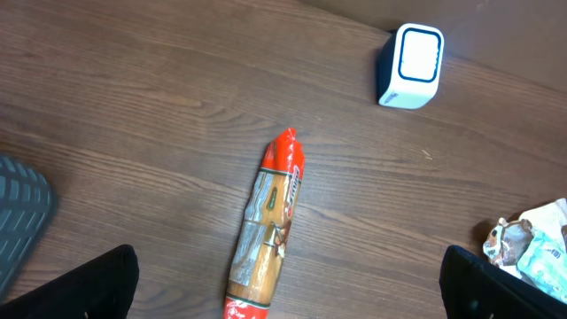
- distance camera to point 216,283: 41.2 cm.
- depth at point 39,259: 37.8 cm.
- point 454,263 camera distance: 8.4 cm.
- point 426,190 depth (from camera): 51.1 cm.
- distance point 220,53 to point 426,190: 43.4 cm.
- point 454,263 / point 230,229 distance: 37.9 cm.
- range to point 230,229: 43.2 cm.
